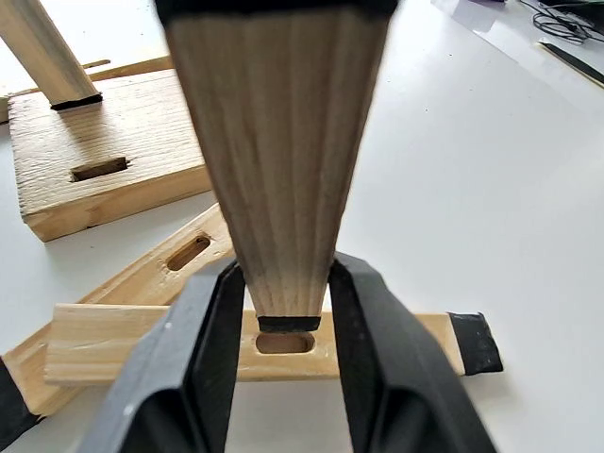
Give me the range from the camera to the spot at pixel 249,50. [cm] A rough figure will do.
=> 4cm.
Please determine whether the spot at pixel 228,302 is closer to the camera than the slotted crossbar at 96,345.
=> Yep.
what is distance between the slotted crossbar at 96,345 and the spot at pixel 249,50
[cm] A rough figure will do.
=> 13cm.
